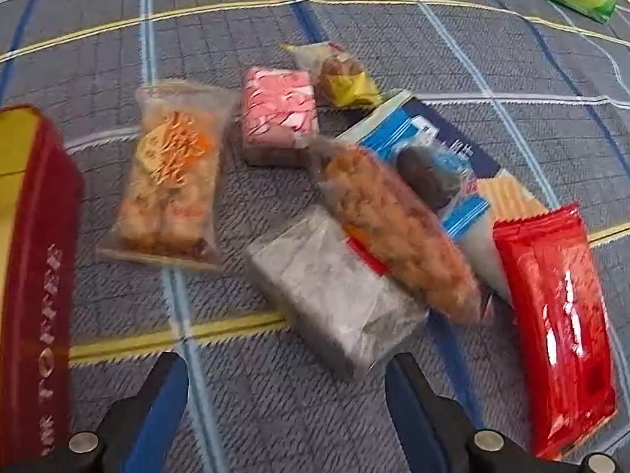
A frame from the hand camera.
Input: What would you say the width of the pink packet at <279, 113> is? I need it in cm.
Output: 3.4 centimeters
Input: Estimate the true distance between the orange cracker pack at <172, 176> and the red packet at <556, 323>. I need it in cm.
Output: My estimate is 17.4 centimeters.
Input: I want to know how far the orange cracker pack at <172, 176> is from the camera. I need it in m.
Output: About 0.164 meters from the camera.
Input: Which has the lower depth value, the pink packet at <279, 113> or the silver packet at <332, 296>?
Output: The silver packet sits closer.
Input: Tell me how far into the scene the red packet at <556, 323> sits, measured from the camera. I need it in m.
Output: It's 0.146 meters away.
